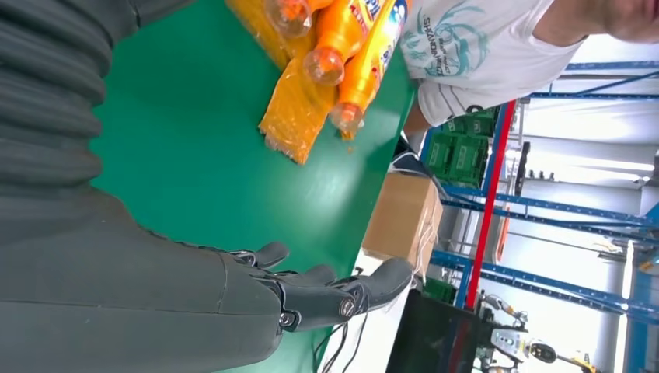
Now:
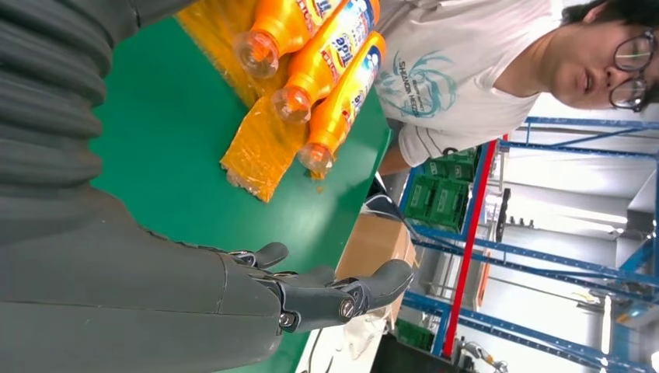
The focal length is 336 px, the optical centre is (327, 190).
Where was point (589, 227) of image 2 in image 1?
[613, 177]
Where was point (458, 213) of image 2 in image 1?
[478, 169]
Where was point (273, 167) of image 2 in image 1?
[307, 129]
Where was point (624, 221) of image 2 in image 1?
[650, 168]
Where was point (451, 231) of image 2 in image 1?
[471, 187]
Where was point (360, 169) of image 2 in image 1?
[386, 129]
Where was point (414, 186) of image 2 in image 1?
[432, 144]
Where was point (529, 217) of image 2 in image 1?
[549, 170]
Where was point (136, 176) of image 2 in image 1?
[185, 144]
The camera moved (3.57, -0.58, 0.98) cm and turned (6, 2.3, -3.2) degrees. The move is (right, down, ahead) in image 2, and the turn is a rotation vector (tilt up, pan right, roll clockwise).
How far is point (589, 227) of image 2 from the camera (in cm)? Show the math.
In image 1: (613, 177)
Lens distortion: small
Without the rotation = (613, 177) rotated by (-6, -2.3, 3.2) degrees = (591, 227)
Parallax in x = 591 - 589 = 2 px, too small to triangulate
Depth: about 505.6 cm
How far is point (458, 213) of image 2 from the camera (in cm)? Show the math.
In image 1: (478, 169)
Lens distortion: small
Without the rotation = (478, 169) rotated by (-6, -2.3, 3.2) degrees = (462, 212)
Parallax in x = 462 - 458 = 4 px, too small to triangulate
Depth: about 249.6 cm
